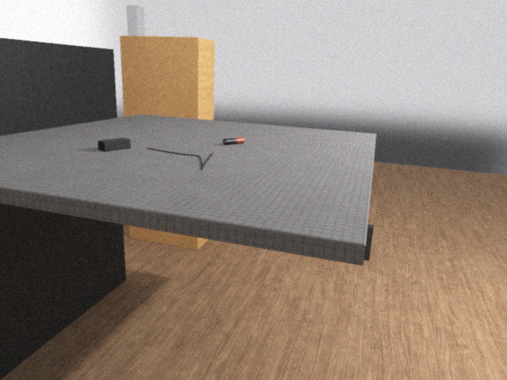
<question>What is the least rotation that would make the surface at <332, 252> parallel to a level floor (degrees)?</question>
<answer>Roughly 90 deg</answer>
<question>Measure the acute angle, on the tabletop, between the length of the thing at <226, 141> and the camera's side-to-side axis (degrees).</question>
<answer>Roughly 38 deg</answer>
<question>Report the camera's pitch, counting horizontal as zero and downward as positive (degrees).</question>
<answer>Roughly 17 deg</answer>
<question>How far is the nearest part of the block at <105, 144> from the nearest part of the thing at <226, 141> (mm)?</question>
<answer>Roughly 253 mm</answer>
